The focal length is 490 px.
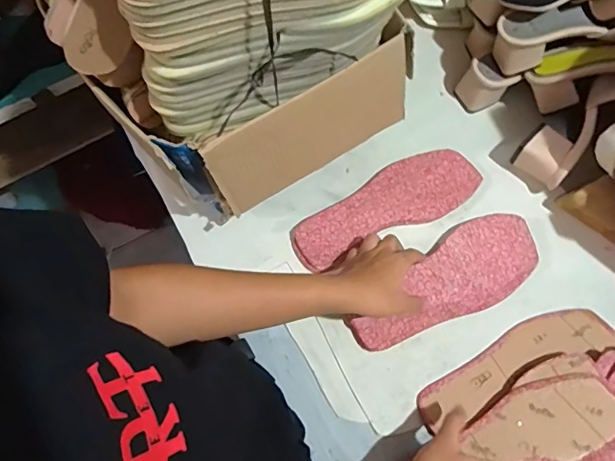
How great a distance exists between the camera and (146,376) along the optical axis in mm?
227

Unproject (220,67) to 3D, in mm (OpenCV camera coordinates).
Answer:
(-75, -139, 415)

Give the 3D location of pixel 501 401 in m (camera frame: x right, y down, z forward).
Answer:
(0.208, 0.184, 0.523)

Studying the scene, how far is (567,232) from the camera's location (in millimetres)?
618

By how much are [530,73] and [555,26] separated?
0.213 feet

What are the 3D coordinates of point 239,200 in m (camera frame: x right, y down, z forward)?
(-0.075, -0.033, 0.536)

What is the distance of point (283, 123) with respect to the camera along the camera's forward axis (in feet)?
1.55

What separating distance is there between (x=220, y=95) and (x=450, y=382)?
398mm

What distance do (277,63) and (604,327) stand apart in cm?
47.4

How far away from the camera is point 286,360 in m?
0.56

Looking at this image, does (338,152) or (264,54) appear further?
(338,152)

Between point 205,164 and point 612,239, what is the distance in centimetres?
50.3

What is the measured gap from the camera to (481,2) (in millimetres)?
612

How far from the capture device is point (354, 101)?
0.51 meters

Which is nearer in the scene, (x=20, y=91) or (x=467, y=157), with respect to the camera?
(x=467, y=157)

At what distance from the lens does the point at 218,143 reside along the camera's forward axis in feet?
1.46

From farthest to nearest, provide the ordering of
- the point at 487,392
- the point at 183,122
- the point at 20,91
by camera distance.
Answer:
the point at 20,91
the point at 487,392
the point at 183,122

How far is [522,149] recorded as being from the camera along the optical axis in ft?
1.93

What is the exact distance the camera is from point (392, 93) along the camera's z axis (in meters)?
0.53

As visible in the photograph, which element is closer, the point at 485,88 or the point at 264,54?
the point at 264,54

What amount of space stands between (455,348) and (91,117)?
101.3cm

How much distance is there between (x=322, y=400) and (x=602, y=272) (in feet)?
1.24

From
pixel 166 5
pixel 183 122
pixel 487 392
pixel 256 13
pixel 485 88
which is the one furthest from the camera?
pixel 485 88
